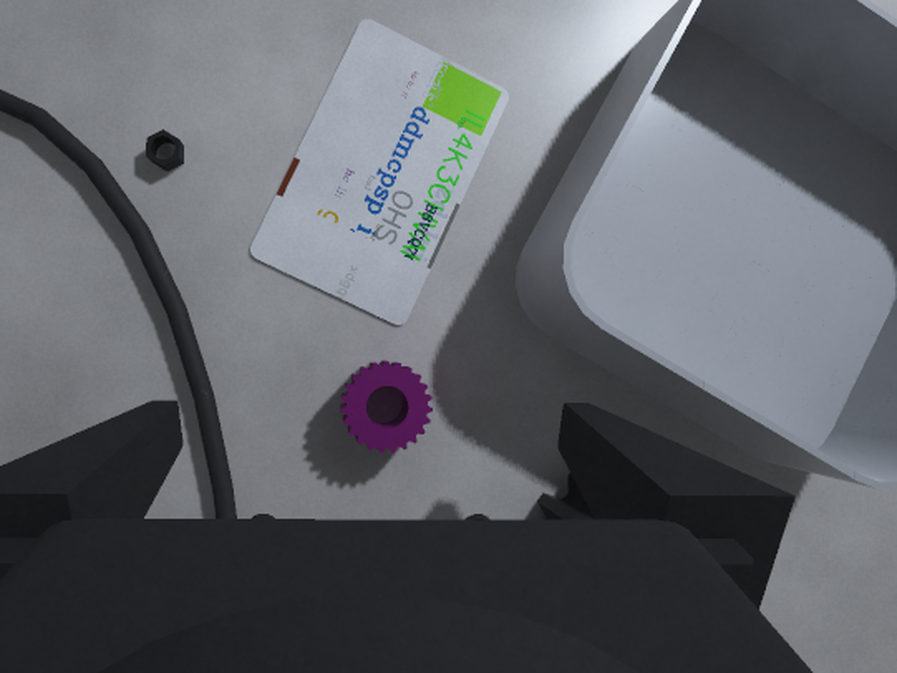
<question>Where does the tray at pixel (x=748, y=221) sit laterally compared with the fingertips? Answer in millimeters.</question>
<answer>128 millimeters right or so.</answer>
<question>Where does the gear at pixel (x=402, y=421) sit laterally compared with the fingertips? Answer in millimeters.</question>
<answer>9 millimeters right or so.</answer>
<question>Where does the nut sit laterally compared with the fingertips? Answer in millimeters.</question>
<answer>64 millimeters left or so.</answer>
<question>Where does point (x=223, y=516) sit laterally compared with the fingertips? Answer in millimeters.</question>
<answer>44 millimeters left or so.</answer>
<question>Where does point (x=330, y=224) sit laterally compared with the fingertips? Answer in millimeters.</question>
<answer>13 millimeters left or so.</answer>
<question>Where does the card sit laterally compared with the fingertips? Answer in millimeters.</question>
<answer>3 millimeters right or so.</answer>
